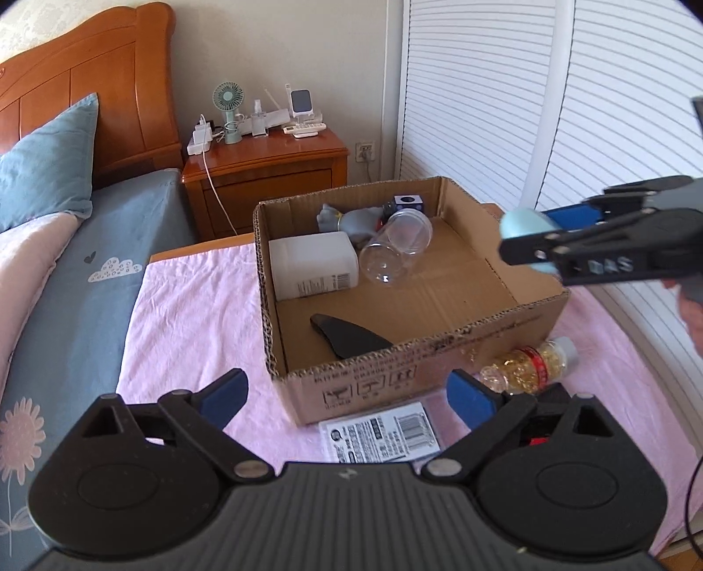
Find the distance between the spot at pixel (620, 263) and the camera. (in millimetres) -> 106 mm
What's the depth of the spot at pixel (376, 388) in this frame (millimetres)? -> 230 mm
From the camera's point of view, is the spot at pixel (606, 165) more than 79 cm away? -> No
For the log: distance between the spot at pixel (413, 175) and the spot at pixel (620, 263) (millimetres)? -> 1234 mm
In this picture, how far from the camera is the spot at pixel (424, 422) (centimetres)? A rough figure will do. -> 24 cm
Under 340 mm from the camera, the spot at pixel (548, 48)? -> No
